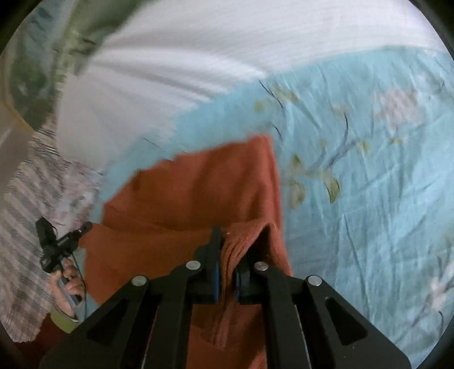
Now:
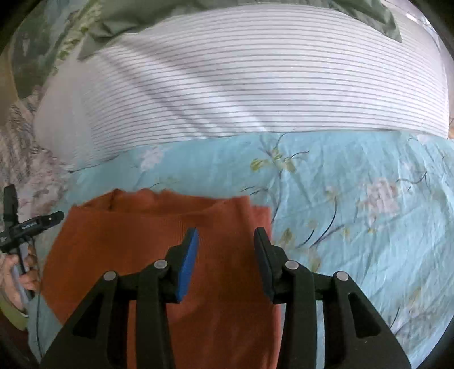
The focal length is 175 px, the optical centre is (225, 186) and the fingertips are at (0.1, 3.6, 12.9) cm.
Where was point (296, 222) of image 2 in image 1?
[304, 145]
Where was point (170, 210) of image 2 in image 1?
[186, 171]
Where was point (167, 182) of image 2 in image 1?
[180, 148]
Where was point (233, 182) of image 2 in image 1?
[240, 126]
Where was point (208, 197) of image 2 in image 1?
[217, 149]
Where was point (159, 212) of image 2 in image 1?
[176, 176]
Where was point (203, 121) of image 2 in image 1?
[203, 83]
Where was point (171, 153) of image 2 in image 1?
[181, 122]
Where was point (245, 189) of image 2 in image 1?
[250, 131]
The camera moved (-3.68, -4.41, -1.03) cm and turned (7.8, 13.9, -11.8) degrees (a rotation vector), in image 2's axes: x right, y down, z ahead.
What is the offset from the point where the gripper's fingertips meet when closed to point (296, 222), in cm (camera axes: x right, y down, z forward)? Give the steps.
In image 1: (304, 145)
Lens distortion: too large to triangulate
Depth ≈ 18.0 cm
Right of the camera ≈ 8.0 cm
Down from the camera ≈ 4.0 cm
From the fingertips = (right, down, depth) − fingertips = (8.0, 4.0, 18.0) − (0.1, 3.6, 12.9) = (7.9, 0.4, 5.1) cm
Between the fingers? no
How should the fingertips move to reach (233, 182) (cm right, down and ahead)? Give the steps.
In image 1: (240, 126)
Lens distortion: small
Corrected for the turn = (240, 126) rotated by (-7.8, -13.9, 11.8) degrees = (207, 151)
Disparity in y = 151 − 182 = -31 px
Pixels from centre = 151 − 186 = -35 px
Depth = (focal length × move down − pixels from centre × move ahead) / disparity = (175 × (-4.41) − (-35) × (-1.03)) / (-31) = (-771.75 − 36.05) / (-31) = -807.8 / (-31) = 26.1 cm
Right of the camera = (x − centre x) × depth / focal length = (233 − 225) × 26.1 / 175 = 1.2 cm
Down from the camera = (y − centre y) × depth / focal length = (182 − 186) × 26.1 / 175 = -0.6 cm
From the fingertips = (right, down, depth) − fingertips = (1.2, -0.6, 26.1) − (0.1, 3.6, 12.9) = (1.1, -4.2, 13.2) cm
Between the fingers? no
